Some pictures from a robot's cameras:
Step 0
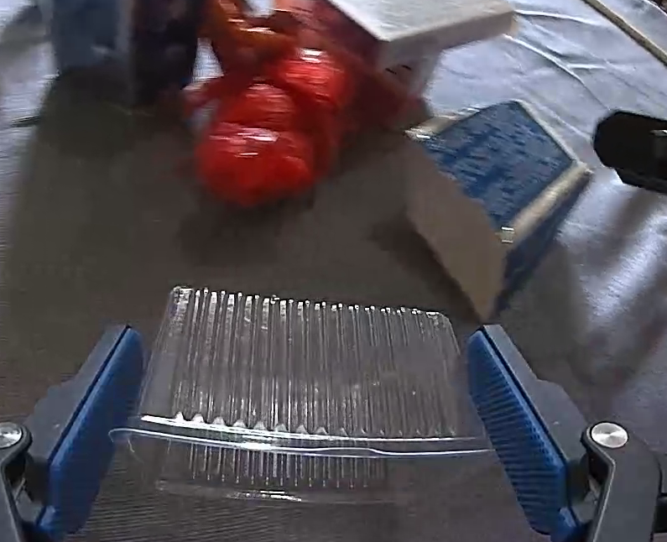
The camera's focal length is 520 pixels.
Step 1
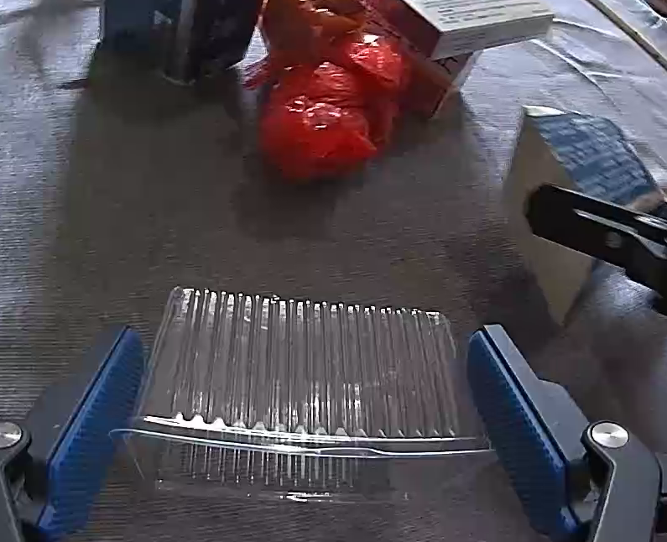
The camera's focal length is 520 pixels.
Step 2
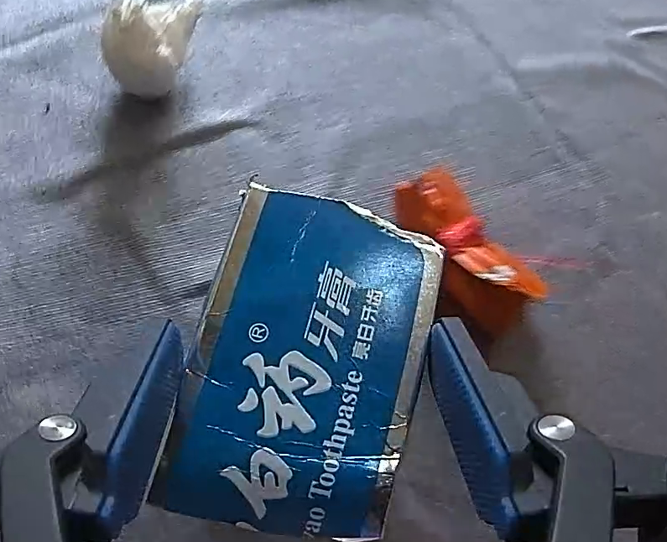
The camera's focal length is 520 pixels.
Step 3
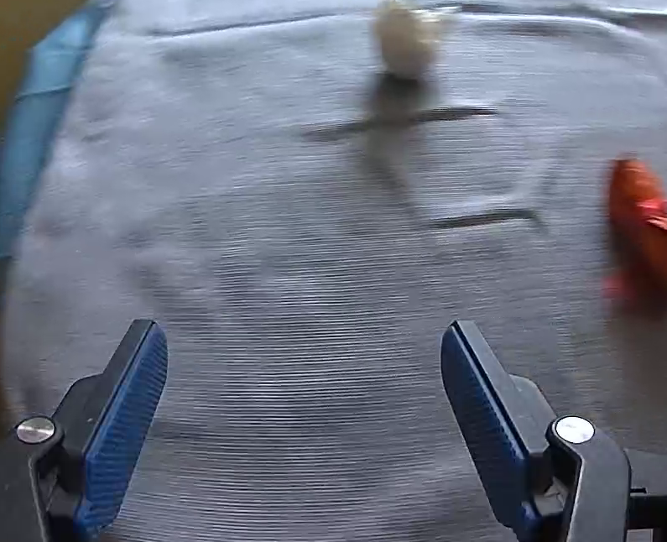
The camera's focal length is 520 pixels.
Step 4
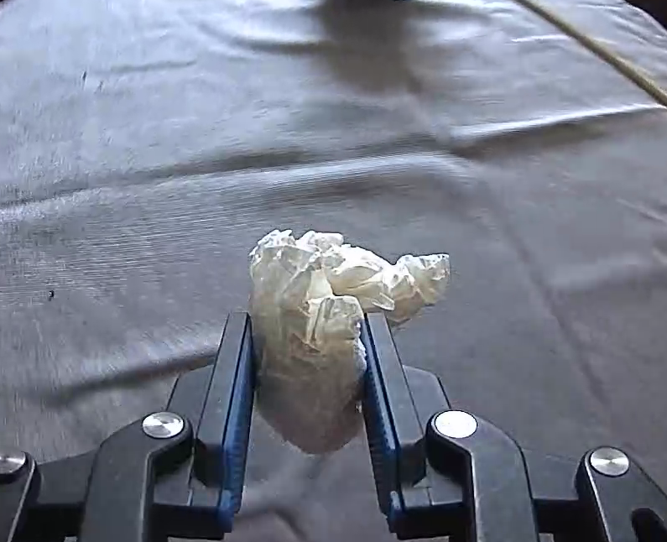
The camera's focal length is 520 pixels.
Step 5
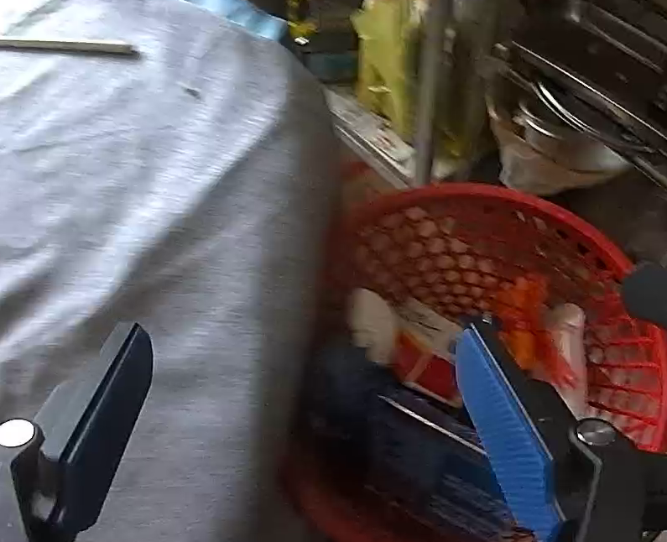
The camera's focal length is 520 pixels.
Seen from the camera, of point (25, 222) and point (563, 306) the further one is point (563, 306).
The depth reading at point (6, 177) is 27.4 cm.
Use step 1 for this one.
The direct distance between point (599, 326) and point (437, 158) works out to 11.1 cm.
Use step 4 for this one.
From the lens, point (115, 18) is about 36.0 cm away.
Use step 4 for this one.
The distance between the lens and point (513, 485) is 7.1 cm.
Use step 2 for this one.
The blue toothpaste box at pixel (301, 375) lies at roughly 11.7 cm from the camera.
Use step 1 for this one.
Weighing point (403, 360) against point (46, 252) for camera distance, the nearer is point (403, 360).
